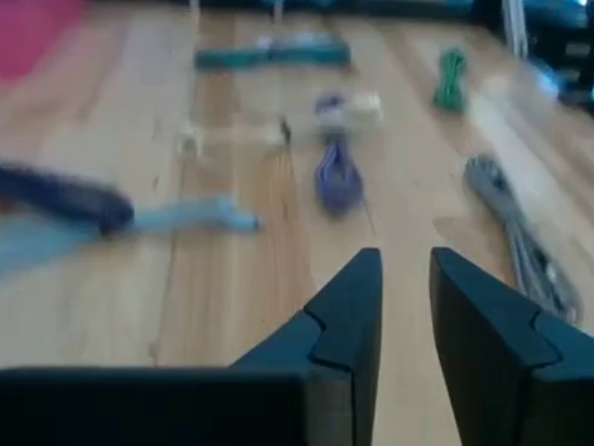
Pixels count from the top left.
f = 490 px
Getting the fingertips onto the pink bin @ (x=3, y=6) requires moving 29.4 cm left, 6.2 cm up and 30.5 cm forward.
